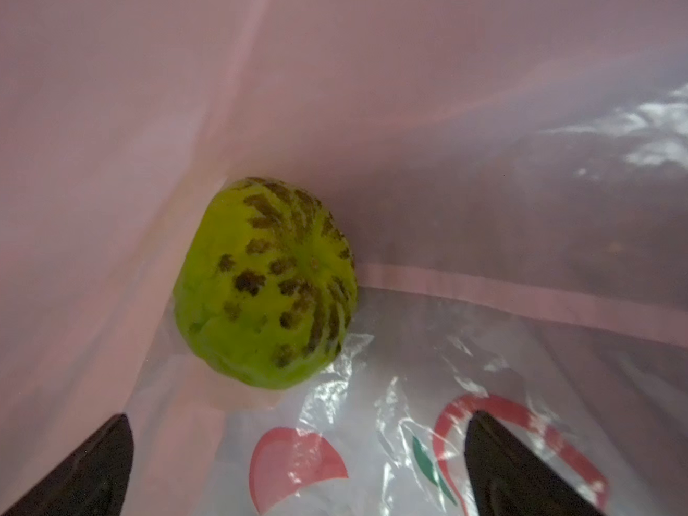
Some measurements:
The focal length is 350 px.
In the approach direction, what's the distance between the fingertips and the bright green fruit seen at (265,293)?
0.046 m.
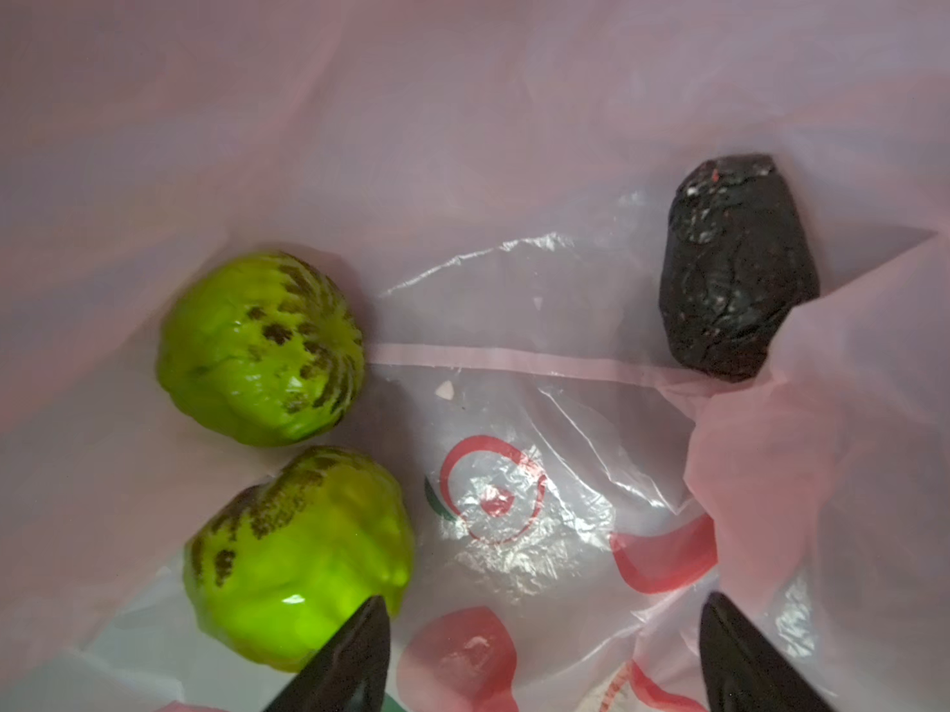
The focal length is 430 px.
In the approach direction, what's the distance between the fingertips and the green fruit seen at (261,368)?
0.084 m.
